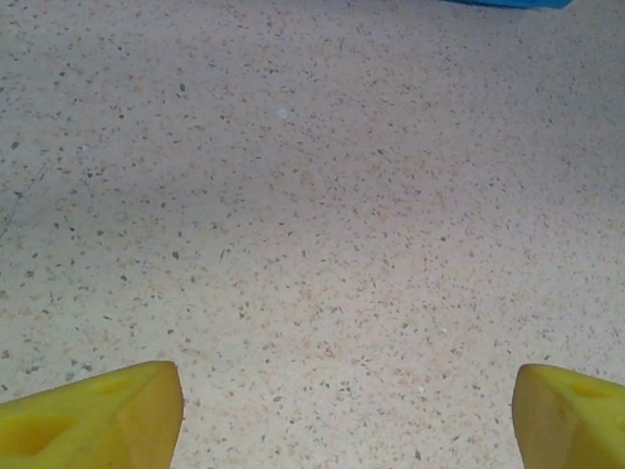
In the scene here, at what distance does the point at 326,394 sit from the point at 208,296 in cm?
8.4

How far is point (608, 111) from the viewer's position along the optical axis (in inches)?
18.06

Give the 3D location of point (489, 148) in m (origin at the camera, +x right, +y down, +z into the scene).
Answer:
(0.141, -0.068, 0.379)

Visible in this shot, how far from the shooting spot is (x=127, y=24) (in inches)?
11.68

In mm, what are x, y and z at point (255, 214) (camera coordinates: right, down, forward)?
(-33, -12, 289)

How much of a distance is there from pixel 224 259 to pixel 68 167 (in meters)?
0.09

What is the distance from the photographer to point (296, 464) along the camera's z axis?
0.836 ft

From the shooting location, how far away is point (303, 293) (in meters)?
0.28

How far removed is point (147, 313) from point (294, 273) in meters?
0.08

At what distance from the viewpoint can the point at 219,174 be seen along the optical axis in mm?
289

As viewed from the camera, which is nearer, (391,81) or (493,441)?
(493,441)

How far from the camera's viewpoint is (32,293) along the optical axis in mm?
236

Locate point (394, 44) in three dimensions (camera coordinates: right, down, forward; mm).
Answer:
(64, -150, 376)

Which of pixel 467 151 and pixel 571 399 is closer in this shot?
pixel 571 399

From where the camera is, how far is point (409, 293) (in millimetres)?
311

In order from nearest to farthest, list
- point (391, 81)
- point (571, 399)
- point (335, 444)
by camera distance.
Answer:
point (571, 399) → point (335, 444) → point (391, 81)

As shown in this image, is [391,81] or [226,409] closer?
[226,409]

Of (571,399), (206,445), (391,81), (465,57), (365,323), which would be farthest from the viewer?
(465,57)

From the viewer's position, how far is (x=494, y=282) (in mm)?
340

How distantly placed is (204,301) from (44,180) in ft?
0.33

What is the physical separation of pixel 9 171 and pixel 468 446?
294mm

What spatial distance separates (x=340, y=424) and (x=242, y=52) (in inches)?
9.35

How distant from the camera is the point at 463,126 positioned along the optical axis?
377 mm
